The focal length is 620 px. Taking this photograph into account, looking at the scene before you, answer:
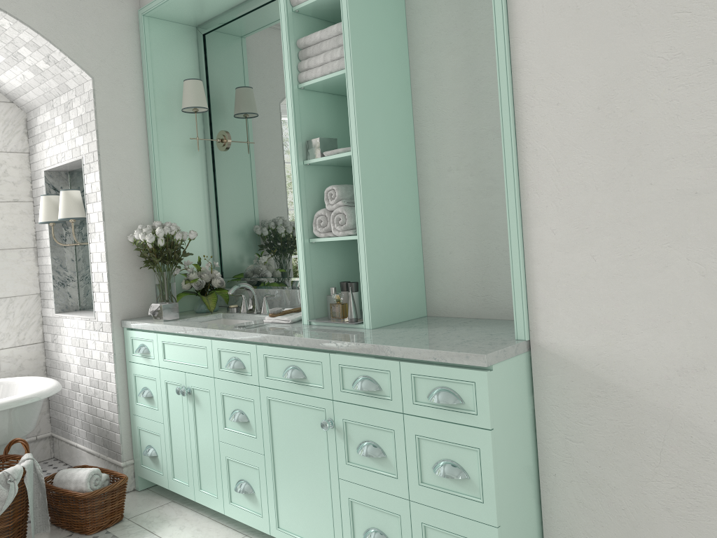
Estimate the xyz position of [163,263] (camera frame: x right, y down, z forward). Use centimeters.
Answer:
(-127, 13, 405)

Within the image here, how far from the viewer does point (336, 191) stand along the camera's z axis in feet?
10.4

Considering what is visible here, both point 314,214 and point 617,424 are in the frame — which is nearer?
point 617,424

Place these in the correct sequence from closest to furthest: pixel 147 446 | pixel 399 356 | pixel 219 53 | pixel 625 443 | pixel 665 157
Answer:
pixel 665 157 < pixel 625 443 < pixel 399 356 < pixel 147 446 < pixel 219 53

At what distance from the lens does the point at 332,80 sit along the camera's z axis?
10.5 feet

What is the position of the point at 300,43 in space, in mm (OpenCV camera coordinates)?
(-304, -1046, 3261)

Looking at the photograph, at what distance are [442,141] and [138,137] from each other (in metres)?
2.26

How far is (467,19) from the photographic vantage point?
9.88 feet

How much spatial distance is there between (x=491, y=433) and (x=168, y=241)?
8.77 ft

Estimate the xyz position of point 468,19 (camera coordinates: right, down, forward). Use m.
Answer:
(0.53, -1.08, 3.01)

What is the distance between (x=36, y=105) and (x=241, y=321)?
2396mm

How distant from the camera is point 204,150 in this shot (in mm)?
4593

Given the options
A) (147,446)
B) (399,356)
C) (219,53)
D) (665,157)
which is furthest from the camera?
(219,53)

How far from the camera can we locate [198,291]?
421 cm

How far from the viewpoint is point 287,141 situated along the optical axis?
3.97m

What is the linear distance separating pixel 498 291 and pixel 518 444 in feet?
2.72

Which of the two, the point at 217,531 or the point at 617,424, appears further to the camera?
the point at 217,531

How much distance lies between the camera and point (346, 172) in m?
3.53

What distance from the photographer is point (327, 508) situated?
2.85 m

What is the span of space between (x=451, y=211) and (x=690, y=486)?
1588 millimetres

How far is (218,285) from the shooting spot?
4227mm

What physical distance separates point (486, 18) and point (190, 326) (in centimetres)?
230

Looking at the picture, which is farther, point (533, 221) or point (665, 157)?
point (533, 221)
